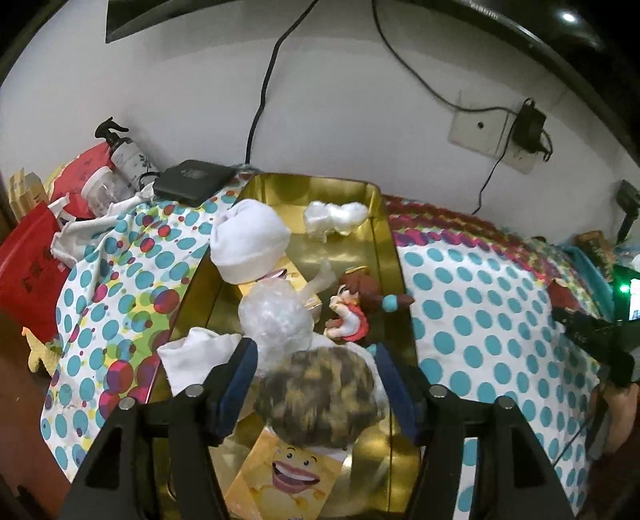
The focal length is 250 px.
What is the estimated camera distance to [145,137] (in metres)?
0.34

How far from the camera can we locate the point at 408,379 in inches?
3.16

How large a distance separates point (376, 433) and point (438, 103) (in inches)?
15.63

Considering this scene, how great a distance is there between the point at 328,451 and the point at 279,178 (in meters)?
0.28

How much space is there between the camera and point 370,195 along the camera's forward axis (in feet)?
0.95

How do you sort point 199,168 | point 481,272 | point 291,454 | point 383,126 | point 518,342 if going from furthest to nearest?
1. point 199,168
2. point 383,126
3. point 481,272
4. point 518,342
5. point 291,454

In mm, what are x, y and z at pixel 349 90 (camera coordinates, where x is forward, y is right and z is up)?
(268, 47, 259)

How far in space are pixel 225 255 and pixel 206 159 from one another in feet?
1.03

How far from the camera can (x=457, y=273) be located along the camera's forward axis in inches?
10.59

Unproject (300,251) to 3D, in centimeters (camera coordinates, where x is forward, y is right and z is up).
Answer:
(27.0, -1.7, 2.8)

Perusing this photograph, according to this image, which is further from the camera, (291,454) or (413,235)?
(413,235)

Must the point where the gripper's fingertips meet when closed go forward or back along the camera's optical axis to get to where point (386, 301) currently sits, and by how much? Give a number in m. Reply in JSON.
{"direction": "forward", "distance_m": 0.026}

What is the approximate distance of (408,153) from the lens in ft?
1.06

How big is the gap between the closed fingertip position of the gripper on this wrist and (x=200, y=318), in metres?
0.10

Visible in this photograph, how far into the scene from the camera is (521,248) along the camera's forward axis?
32.2cm

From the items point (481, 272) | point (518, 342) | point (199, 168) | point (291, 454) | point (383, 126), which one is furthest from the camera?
point (199, 168)

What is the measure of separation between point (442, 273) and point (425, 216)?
0.387ft

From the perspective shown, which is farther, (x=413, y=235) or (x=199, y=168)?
(x=199, y=168)

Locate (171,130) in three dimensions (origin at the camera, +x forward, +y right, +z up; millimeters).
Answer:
(333, -263, 267)

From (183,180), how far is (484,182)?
49.4 centimetres

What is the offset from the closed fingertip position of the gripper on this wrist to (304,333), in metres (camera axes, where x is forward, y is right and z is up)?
(0.004, -0.006, 0.003)

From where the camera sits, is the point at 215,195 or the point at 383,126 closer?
the point at 383,126

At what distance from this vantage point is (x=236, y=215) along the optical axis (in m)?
0.18

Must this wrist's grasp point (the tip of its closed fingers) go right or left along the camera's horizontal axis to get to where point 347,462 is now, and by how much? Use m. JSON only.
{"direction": "right", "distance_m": 0.022}

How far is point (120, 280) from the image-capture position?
224mm

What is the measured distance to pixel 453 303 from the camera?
9.34 inches

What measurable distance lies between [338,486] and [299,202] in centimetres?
30.7
